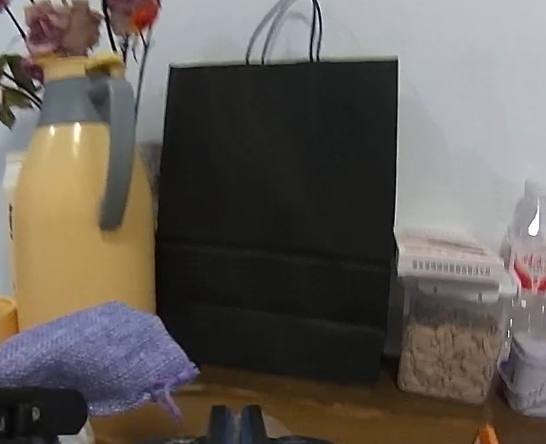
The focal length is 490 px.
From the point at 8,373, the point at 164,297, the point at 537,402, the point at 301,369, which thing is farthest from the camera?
the point at 164,297

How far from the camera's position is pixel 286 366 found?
0.492m

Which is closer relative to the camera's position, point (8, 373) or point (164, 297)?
point (8, 373)

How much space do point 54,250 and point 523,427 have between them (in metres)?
0.457

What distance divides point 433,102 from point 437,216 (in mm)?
136

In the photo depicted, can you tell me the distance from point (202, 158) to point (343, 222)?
0.164 meters

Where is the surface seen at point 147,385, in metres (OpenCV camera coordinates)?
(-0.055, 0.071, 0.200)

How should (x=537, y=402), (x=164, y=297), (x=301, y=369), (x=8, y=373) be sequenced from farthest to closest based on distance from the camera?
(x=164, y=297), (x=301, y=369), (x=537, y=402), (x=8, y=373)

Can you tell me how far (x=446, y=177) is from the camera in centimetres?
55.2

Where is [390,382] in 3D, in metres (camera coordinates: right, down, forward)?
(0.125, 0.163, 0.480)

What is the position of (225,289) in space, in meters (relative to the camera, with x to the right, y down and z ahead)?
(-0.050, 0.071, 0.511)

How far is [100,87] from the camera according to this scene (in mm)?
390

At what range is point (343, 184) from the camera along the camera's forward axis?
1.538 feet

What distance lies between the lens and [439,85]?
543 millimetres

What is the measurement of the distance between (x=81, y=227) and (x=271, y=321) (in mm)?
216

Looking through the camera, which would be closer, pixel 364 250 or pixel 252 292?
pixel 364 250

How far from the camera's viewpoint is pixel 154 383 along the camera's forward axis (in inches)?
8.01

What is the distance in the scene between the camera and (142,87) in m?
0.632

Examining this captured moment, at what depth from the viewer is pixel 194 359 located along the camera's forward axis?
0.522 m

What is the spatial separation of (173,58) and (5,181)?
0.893 ft

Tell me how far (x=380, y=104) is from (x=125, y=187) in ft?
0.797

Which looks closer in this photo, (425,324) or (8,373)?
(8,373)

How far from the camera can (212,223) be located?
51.6 centimetres
